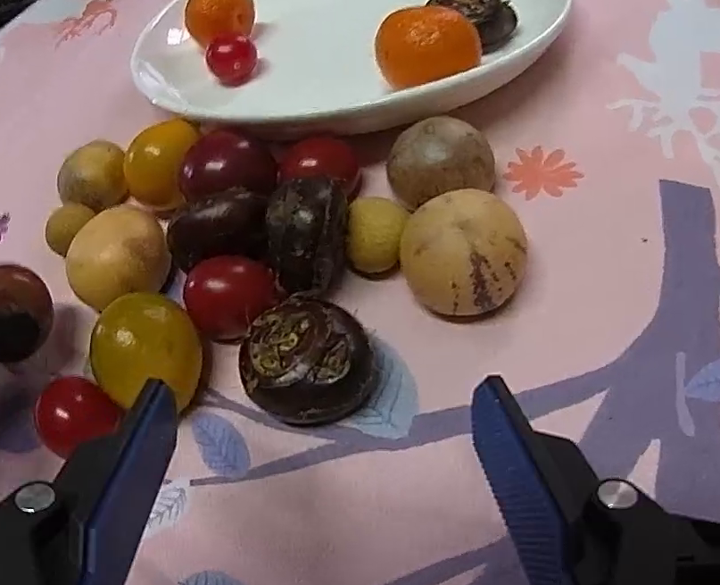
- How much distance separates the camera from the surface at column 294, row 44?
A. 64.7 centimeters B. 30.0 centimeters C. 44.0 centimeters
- B.
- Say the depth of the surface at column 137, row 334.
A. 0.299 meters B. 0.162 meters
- B.
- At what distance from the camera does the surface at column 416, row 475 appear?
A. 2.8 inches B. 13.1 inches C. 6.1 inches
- C.
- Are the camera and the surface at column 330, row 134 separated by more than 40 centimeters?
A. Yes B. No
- B.
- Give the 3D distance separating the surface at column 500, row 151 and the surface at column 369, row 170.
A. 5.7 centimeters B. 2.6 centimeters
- A.
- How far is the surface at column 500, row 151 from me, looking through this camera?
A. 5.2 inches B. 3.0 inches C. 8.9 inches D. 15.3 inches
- C.
